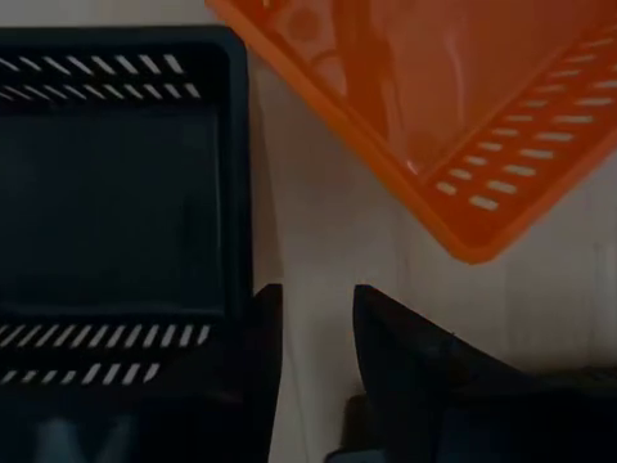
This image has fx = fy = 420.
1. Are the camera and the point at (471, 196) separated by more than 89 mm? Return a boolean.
true
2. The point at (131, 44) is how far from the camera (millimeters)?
110 mm
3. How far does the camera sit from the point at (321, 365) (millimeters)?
187 mm
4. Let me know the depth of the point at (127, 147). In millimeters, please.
162 mm
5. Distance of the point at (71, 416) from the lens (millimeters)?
32 mm
